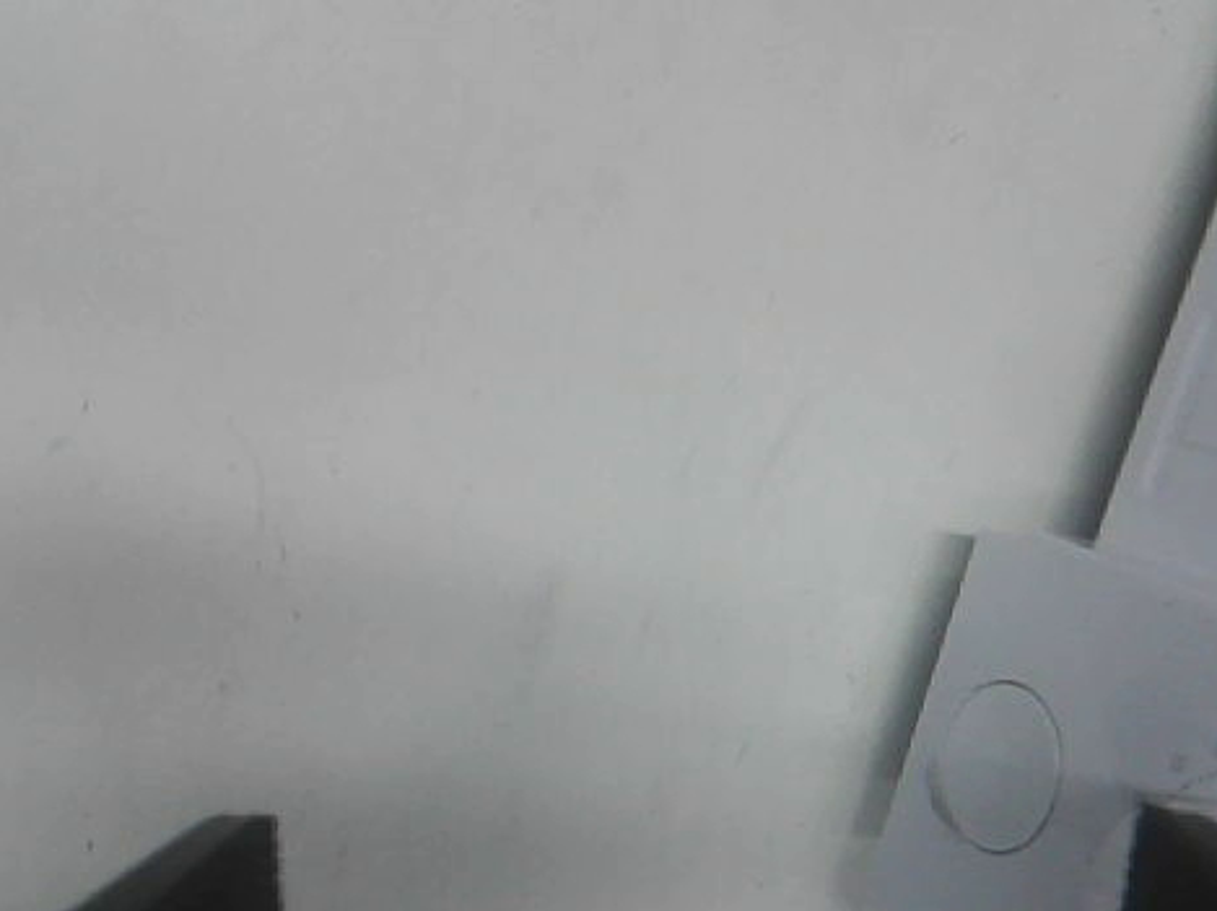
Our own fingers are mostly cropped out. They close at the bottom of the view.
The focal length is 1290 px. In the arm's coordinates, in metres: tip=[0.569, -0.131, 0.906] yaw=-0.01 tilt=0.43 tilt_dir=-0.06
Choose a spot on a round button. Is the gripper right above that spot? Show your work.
Round button: at (1000, 764)
Going straight down, the gripper lands at: (359, 468)
Offset right in the picture ~ 0.121 m
Offset up in the picture ~ -0.068 m
Picture right, in the arm's axes = (cos(yaw), sin(yaw)) = (cos(-0.01), sin(-0.01)) = (1.000, -0.010)
Picture up, in the arm's axes = (-sin(yaw), cos(yaw)) = (0.010, 1.000)
Move = offset right * picture right + offset up * picture up = 0.121 * (1.000, -0.010) + (-0.068) * (0.010, 1.000) = (0.120, -0.069) m
Goal = tip + move = (0.569, -0.131) + (0.120, -0.069) = (0.689, -0.200) m
Distance to move = sqrt(0.120**2 + (-0.069)**2) = 0.138 m
Lined up (within 0.02 m)? 0.138 >= 0.02, so no
